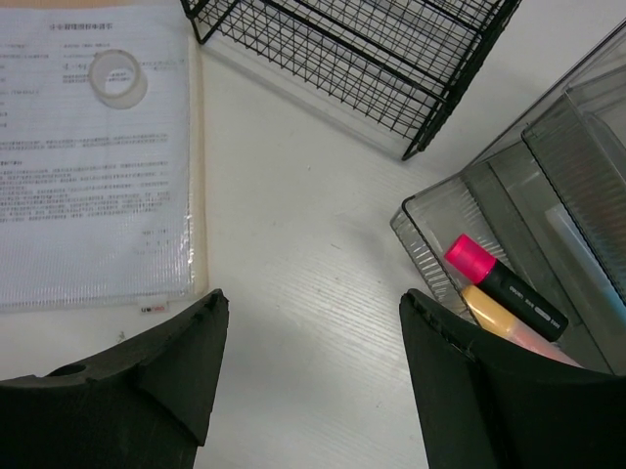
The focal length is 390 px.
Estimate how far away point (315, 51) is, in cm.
40.1
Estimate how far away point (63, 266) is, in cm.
34.1
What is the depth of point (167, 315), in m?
0.340
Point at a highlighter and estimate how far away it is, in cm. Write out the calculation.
Position in the image: (472, 261)
Opposite edges: (452, 245), (562, 332)
Size in pixels = √((562 − 452)² + (332 − 245)²) = 140 px
Actual size ≈ 10.4 cm
Distance = focal length × actual size / size in pixels = 390 × 10.4 / 140 = 29.0 cm
